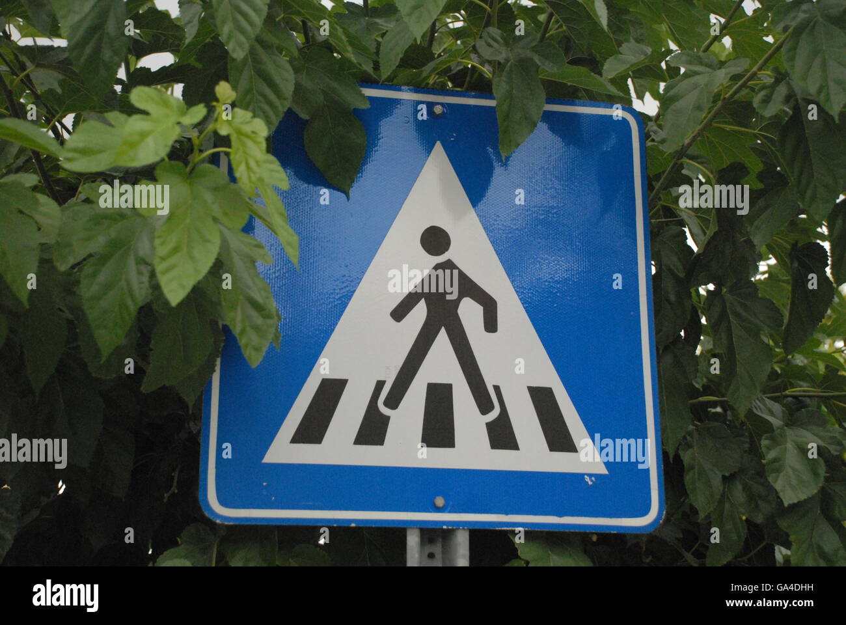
measured depth of the tree branch at [715, 112] ... 5.7 ft
breadth of the blue traffic sign at [451, 333] ... 2.3 ft
the green leaf at [261, 174] z distance from camera ... 4.0 ft
the blue traffic sign at [451, 333] depth (from camera) ... 5.1 ft
